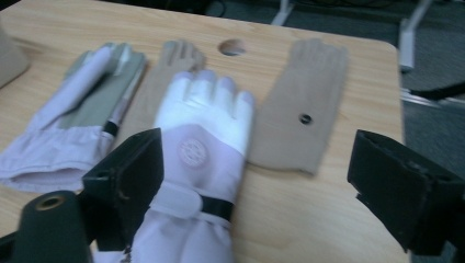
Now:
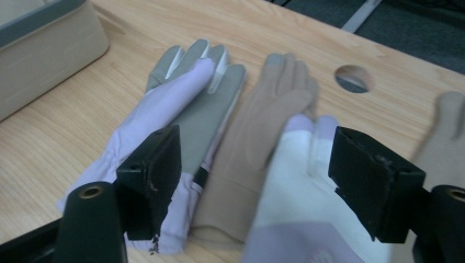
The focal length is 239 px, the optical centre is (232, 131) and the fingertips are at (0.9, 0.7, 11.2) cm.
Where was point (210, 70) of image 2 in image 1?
[107, 55]
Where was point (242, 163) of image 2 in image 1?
[145, 115]
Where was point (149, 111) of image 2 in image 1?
[61, 92]
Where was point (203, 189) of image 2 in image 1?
[115, 137]
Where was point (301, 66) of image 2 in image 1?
[188, 45]
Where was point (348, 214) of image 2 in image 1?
[214, 119]
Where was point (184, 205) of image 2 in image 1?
[95, 146]
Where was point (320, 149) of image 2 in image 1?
[194, 86]
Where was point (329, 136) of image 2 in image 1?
[204, 79]
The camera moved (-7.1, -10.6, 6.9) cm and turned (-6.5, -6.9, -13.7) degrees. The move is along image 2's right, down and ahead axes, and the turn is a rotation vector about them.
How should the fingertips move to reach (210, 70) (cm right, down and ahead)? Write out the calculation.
Same point in image 1: (107, 55)
Lens distortion: small
Without the rotation = (107, 55) rotated by (6.5, 6.9, 13.7) degrees = (161, 4)
Disparity in y = 4 - 70 = -66 px
Pixels from centre = 4 - 131 = -127 px
Depth = (focal length × move down - pixels from centre × move ahead) / disparity = (239 × (-10.6) - (-127) × 6.9) / (-66) = (-2533.4 - (-876.3)) / (-66) = -1657.1 / (-66) = 25.1 cm
Right of the camera = (x - centre x) × depth / focal length = (210 - 232) × 25.1 / 239 = -2.3 cm
Down from the camera = (y - centre y) × depth / focal length = (70 - 131) × 25.1 / 239 = -6.4 cm
Offset = (right, down, depth) - fingertips = (-2.3, -6.4, 25.1) - (0.9, 0.7, 11.2) = (-3.2, -7.1, 13.9) cm
If I closed now, would that point be between the fingertips? no
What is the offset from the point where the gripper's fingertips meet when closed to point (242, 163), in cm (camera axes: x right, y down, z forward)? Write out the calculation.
Same point in image 1: (145, 115)
Lens distortion: small
Without the rotation = (145, 115) rotated by (6.5, 6.9, 13.7) degrees = (184, 72)
Disparity in y = 72 - 163 = -91 px
Pixels from centre = 72 - 131 = -59 px
Depth = (focal length × move down - pixels from centre × move ahead) / disparity = (239 × (-10.6) - (-59) × 6.9) / (-91) = (-2533.4 - (-407.1)) / (-91) = -2126.3 / (-91) = 23.4 cm
Right of the camera = (x - centre x) × depth / focal length = (242 - 232) × 23.4 / 239 = 1.0 cm
Down from the camera = (y - centre y) × depth / focal length = (163 - 131) × 23.4 / 239 = 3.1 cm
Offset = (right, down, depth) - fingertips = (1.0, 3.1, 23.4) - (0.9, 0.7, 11.2) = (0.1, 2.4, 12.2) cm
If I closed now, would that point be between the fingertips? no
